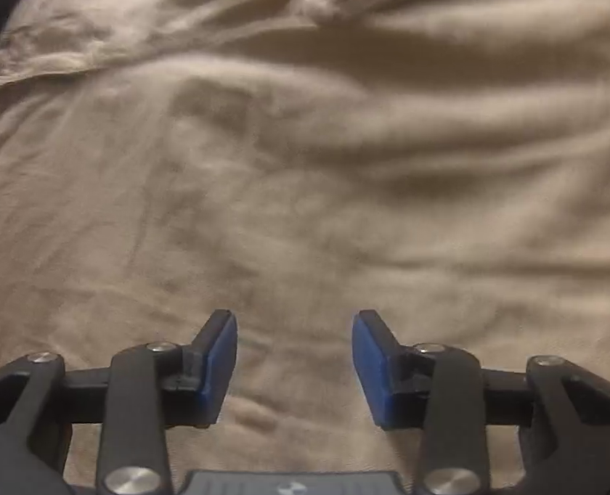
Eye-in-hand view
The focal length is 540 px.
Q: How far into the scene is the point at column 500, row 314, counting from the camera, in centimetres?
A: 15.3 centimetres from the camera.
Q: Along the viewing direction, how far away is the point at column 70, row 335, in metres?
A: I'd estimate 0.210 metres.
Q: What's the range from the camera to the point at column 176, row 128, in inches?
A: It's roughly 8.6 inches from the lens.
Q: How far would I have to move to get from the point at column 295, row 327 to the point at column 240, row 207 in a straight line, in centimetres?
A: The distance is about 5.1 centimetres.
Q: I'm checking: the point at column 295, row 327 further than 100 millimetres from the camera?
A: yes
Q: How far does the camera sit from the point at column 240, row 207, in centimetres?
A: Depth: 19.8 centimetres.
